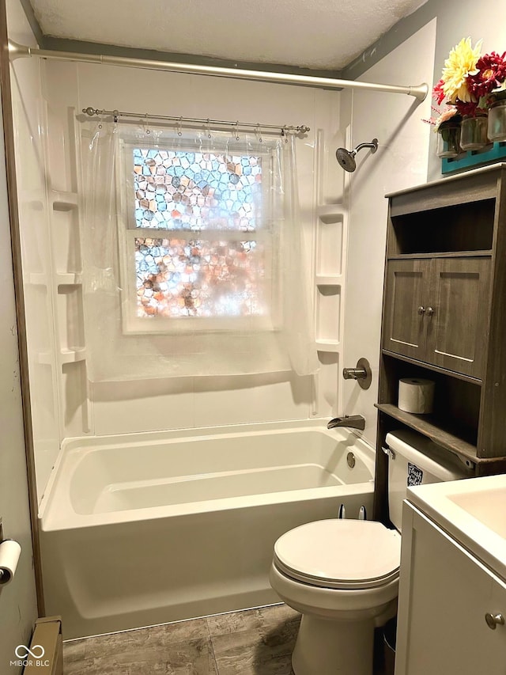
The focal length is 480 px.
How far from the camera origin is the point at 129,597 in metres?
1.87

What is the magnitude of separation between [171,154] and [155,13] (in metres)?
0.59

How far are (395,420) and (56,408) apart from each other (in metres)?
1.57

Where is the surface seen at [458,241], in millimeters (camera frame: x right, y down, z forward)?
(737, -342, 1734)

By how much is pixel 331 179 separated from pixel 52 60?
59.1 inches

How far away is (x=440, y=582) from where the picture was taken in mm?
1145

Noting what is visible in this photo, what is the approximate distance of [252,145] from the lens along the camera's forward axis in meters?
2.52

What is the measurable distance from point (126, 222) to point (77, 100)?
2.01 ft

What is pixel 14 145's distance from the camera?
1.64 meters

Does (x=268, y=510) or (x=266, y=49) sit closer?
(x=268, y=510)

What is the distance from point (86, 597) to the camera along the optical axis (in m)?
1.84

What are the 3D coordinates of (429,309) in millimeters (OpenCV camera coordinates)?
(578, -93, 1585)

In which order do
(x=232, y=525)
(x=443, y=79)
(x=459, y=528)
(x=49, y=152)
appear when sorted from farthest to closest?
1. (x=49, y=152)
2. (x=232, y=525)
3. (x=443, y=79)
4. (x=459, y=528)

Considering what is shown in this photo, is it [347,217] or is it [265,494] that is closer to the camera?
[265,494]

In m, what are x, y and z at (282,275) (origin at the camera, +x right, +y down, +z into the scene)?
(0.16, -0.33, 2.62)

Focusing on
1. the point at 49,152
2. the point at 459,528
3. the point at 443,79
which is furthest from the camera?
the point at 49,152

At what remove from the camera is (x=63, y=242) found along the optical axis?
7.89 ft

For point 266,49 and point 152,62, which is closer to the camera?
point 152,62

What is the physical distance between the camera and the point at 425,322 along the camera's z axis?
1.61 m

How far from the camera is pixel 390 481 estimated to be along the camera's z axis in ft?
6.21

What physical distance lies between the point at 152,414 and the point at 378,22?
2.15m

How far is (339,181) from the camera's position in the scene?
2.68 meters

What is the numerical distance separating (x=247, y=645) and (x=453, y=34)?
2.37m
